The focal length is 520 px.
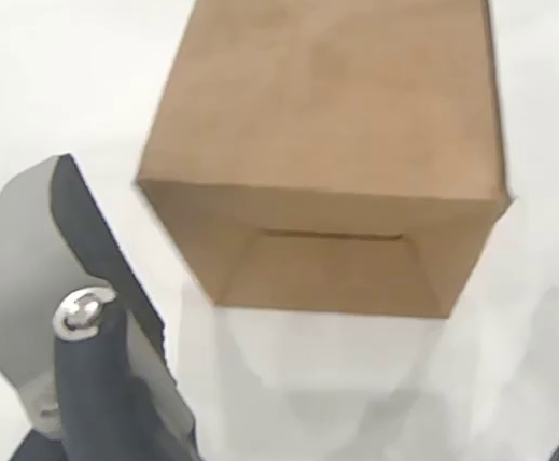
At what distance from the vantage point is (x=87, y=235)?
10.1 cm

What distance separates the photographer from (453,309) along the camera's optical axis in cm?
17.4

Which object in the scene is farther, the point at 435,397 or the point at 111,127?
the point at 111,127

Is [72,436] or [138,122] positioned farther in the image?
[138,122]

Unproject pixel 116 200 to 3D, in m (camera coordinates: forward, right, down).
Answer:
(0.210, -0.061, -0.012)

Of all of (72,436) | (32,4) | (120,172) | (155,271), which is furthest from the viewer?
(32,4)

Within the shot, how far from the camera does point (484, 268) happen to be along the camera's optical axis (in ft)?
0.587

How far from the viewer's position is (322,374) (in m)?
0.170

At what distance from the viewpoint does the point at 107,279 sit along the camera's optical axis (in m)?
0.096

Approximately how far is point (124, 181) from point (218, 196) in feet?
0.383

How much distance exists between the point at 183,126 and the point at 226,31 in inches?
1.13

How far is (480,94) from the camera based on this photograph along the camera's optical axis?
103 mm

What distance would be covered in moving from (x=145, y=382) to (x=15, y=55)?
22.3 centimetres

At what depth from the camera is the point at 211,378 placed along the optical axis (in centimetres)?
17.4

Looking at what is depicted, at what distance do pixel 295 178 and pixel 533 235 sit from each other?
123 millimetres

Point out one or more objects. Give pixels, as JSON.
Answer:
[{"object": "carton", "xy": [325, 124]}]

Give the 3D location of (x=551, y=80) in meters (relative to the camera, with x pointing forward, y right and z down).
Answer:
(0.217, 0.126, -0.069)

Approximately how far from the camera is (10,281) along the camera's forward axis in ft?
0.296
